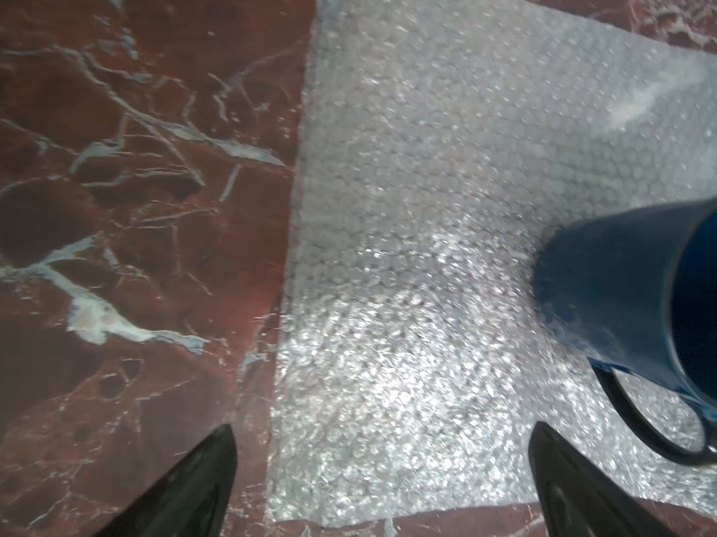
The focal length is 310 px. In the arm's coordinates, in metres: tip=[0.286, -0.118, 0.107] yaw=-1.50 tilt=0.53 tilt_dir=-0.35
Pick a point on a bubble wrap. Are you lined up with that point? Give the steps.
Bubble wrap: pixel (496, 120)
Where the gripper would land: (346, 354)
Offset right in the image ≈ 0.098 m
Offset up in the image ≈ 0.137 m
Image right, in the arm's axes = (cos(yaw), sin(yaw)) = (cos(-1.50), sin(-1.50)) = (0.071, -0.997)
Image up, in the arm's axes = (-sin(yaw), cos(yaw)) = (0.997, 0.071)
Move = offset right × image right + offset up × image up = 0.098 × (0.071, -0.997) + 0.137 × (0.997, 0.071) = (0.144, -0.088) m
Target = tip + move = (0.286, -0.118) + (0.144, -0.088) = (0.430, -0.206) m
Length of the move = √(0.144² + (-0.088)²) = 0.169 m
Lined up (within 0.02 m)? 0.169 ≥ 0.02, so no
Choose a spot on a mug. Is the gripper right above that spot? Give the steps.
Mug: pixel (630, 294)
Where the gripper would land: (346, 354)
Offset right in the image ≈ 0.118 m
Offset up in the image ≈ 0.037 m
Image right, in the arm's axes = (cos(yaw), sin(yaw)) = (cos(-1.50), sin(-1.50)) = (0.071, -0.997)
Image up, in the arm's axes = (-sin(yaw), cos(yaw)) = (0.997, 0.071)
Move = offset right × image right + offset up × image up = 0.118 × (0.071, -0.997) + 0.037 × (0.997, 0.071) = (0.045, -0.115) m
Target = tip + move = (0.286, -0.118) + (0.045, -0.115) = (0.331, -0.233) m
Length of the move = √(0.045² + (-0.115)²) = 0.123 m
Lined up (within 0.02 m)? 0.123 ≥ 0.02, so no
